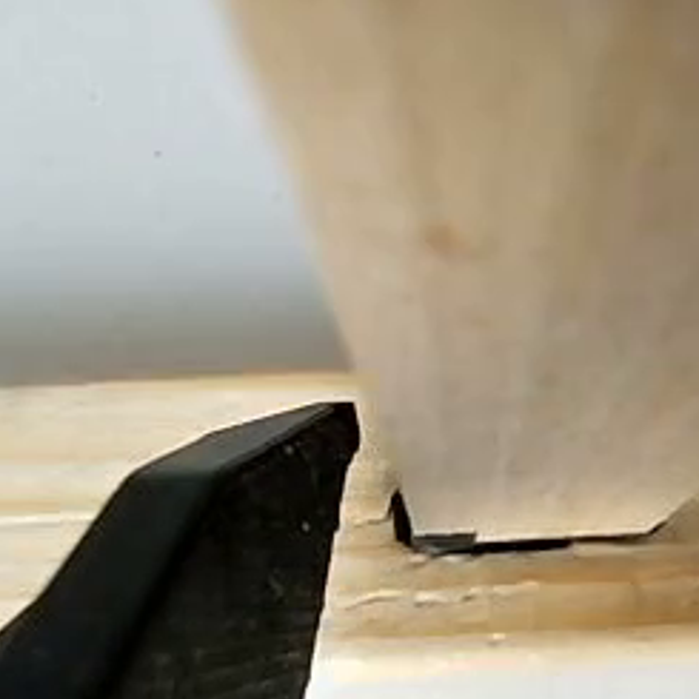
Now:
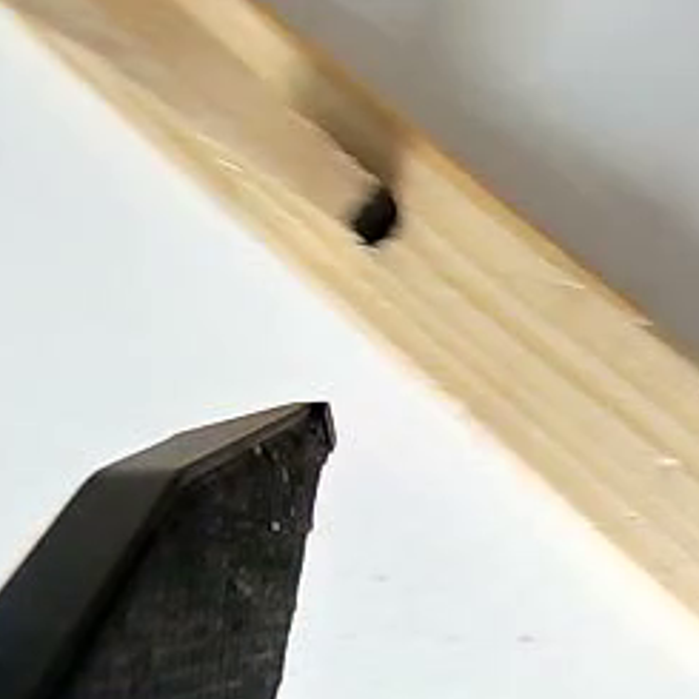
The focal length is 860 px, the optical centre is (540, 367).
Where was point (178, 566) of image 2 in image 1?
on the gripper
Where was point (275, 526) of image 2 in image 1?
on the gripper
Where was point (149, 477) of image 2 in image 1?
on the gripper
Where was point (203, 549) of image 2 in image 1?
on the gripper
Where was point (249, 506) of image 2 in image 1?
on the gripper
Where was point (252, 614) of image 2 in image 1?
on the gripper
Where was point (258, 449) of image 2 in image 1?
on the gripper
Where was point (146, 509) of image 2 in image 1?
on the gripper
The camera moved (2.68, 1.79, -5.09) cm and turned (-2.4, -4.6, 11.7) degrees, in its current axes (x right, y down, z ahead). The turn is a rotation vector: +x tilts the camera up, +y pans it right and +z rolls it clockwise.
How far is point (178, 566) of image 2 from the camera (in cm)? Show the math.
Same point in image 1: it moves with the camera, so can't triangulate
Depth by eye: about 6.7 cm
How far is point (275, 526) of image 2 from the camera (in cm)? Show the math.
Same point in image 1: it moves with the camera, so can't triangulate
Depth by eye: about 8.7 cm
